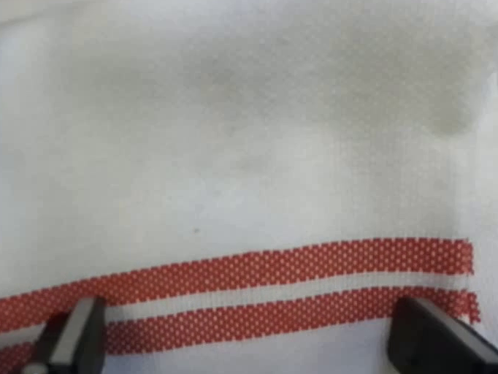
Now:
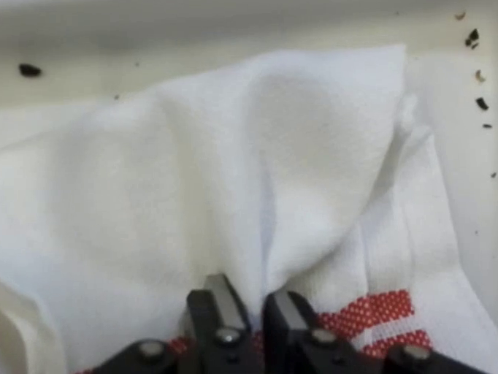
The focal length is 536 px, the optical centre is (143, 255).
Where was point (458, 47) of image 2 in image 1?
out of view
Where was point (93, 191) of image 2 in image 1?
[89, 98]
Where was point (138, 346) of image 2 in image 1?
on the gripper
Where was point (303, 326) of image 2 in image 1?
on the gripper
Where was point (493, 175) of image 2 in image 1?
out of view
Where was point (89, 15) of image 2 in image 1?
out of view
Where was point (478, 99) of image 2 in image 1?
out of view
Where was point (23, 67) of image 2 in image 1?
out of view
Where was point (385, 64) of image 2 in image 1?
out of view
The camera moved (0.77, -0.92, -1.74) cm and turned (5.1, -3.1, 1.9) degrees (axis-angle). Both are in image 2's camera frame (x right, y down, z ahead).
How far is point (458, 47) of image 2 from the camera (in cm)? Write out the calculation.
In image 1: out of view, so can't triangulate
Estimated depth: about 16.1 cm
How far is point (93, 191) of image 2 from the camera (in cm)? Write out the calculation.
In image 1: (89, 98)
Lens distortion: small
Without the rotation = (89, 98) rotated by (-5.1, 3.1, -1.9) degrees = (115, 150)
Shift in y = 150 - 191 = -41 px
Pixels from centre = 150 - 255 = -105 px
Depth = (focal length * move down - pixels from centre * move ahead) / shift = (536 * (-0.92) - (-105) * (-1.74)) / (-41) = (-493.12 - 182.7) / (-41) = -675.82 / (-41) = 16.5 cm
